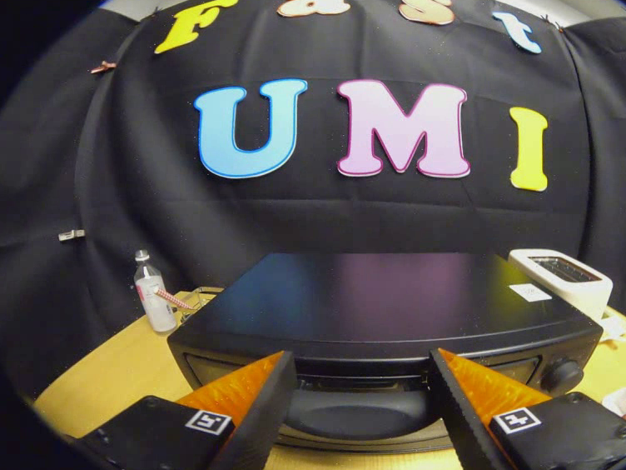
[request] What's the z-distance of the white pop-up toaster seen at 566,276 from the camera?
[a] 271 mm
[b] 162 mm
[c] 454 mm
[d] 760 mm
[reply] [a] 271 mm
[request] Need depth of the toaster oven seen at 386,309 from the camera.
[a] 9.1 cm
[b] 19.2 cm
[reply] [b] 19.2 cm
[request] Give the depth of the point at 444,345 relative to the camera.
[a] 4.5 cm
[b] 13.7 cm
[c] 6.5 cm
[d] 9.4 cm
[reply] [b] 13.7 cm
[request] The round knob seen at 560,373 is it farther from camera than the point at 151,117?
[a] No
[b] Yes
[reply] [a] No
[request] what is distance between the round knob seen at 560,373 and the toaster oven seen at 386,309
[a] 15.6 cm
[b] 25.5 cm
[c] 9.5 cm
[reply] [a] 15.6 cm
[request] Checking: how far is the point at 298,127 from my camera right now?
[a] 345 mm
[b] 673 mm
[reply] [b] 673 mm
